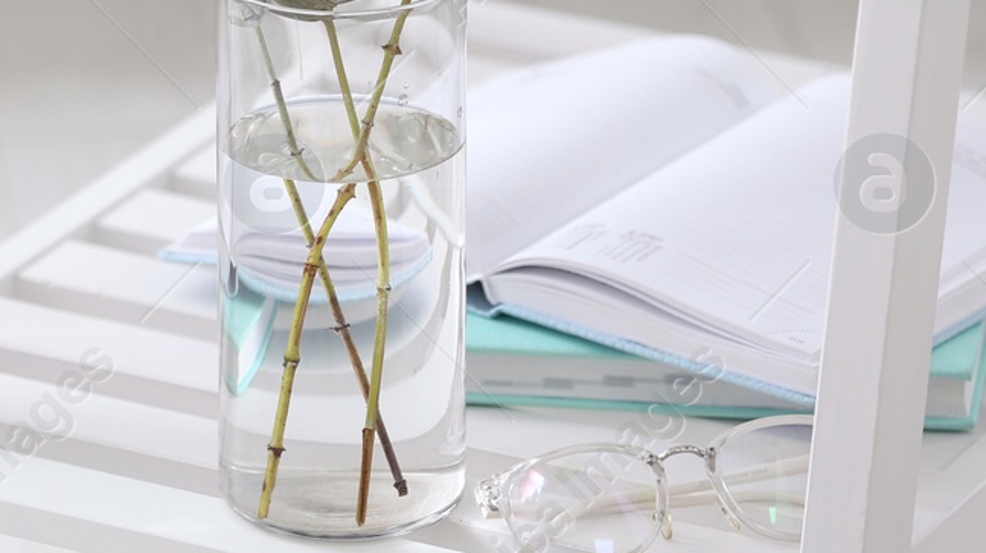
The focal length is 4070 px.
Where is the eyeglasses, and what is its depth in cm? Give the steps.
Position in the image: (642, 498)
Endpoints: (483, 511), (808, 468)
Span in pixels = sqrt((808 - 483)^2 + (511 - 468)^2) = 328 px
Physical span ≈ 11.0 cm
Distance from the camera = focal length * physical span / span in pixels = 4070 * 11.0 / 328 = 136.5 cm
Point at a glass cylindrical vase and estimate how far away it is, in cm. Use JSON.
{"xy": [340, 246], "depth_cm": 133.3}
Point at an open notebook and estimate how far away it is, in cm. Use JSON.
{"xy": [723, 209], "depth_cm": 151.1}
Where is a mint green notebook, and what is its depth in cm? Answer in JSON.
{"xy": [678, 389], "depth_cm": 144.6}
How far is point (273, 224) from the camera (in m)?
1.337
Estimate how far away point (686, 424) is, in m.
1.440
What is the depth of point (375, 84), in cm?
133.4
